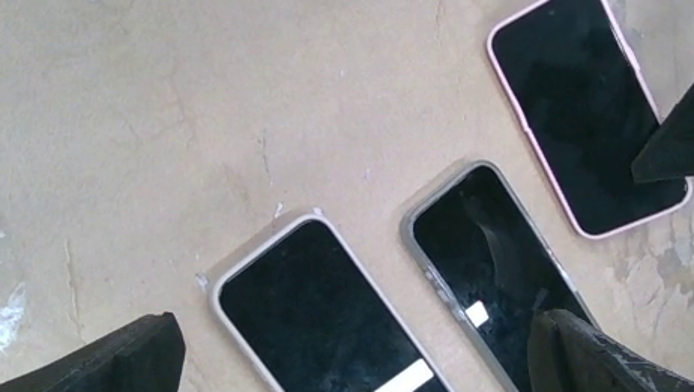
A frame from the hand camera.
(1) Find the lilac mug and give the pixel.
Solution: lilac mug not found
(2) Give a pixel on a pink phone case, and its distance along the optical axis in inches.
Solution: <579, 107>, 16.6 inches
